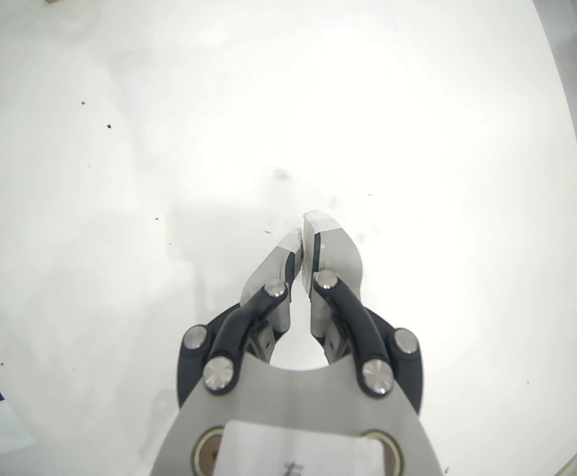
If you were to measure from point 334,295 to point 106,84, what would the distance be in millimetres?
182

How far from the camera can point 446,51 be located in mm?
156

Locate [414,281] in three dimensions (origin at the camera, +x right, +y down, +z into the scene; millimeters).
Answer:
(96, 43, 166)

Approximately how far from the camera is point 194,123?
13.5cm

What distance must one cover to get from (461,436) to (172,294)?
0.998 feet

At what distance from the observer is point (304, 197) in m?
0.15

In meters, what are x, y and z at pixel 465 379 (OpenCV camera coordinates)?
(0.159, 0.141, 0.185)

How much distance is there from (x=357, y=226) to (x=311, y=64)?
0.12 meters

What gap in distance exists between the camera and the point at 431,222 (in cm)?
16.4

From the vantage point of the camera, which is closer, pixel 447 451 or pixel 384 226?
pixel 384 226

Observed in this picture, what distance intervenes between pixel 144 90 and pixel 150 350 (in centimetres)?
17.3

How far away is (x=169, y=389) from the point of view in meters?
0.15

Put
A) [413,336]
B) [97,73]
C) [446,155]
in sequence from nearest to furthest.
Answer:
[413,336], [97,73], [446,155]

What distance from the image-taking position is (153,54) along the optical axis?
0.13 m

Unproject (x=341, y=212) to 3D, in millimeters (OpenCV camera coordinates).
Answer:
(36, -9, 153)

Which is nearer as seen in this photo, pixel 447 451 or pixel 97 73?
pixel 97 73

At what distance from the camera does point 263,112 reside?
0.14m

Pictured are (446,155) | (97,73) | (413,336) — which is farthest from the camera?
(446,155)

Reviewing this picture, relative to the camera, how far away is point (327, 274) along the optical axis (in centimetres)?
8.7

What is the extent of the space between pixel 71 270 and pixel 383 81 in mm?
250

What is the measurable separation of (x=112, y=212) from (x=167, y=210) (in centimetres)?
3.5

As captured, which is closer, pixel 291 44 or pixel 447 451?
pixel 291 44

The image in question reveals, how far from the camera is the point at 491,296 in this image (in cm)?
18.0
